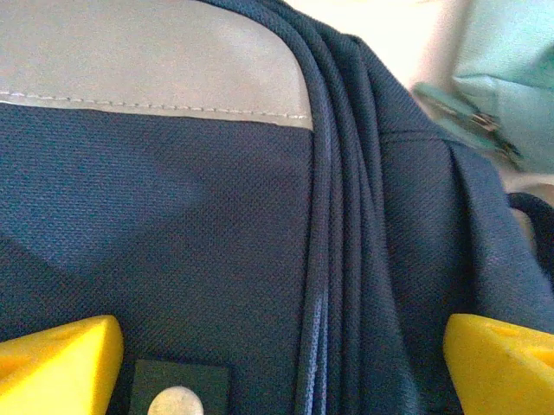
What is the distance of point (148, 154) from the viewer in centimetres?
9.7

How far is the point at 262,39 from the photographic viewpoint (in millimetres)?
106

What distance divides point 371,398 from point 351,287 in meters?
0.030

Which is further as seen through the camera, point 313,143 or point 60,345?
point 313,143

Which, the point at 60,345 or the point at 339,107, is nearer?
the point at 60,345

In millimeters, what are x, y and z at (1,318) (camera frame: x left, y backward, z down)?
(72, -88, 29)

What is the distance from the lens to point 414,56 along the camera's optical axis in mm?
162

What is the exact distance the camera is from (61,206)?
0.302ft

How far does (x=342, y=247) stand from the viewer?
96 millimetres

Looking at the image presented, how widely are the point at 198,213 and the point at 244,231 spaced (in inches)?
0.55

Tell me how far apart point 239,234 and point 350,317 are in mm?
38

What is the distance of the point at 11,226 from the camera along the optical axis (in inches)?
3.55

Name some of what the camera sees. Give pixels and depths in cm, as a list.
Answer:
- student bag (216, 225): 9.6 cm

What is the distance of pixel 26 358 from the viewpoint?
0.069 m

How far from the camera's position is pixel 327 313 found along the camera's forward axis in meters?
0.093

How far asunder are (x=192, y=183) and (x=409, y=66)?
0.124 meters

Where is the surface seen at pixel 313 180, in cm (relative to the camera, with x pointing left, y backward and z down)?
(-1.0, -9.8, -0.8)
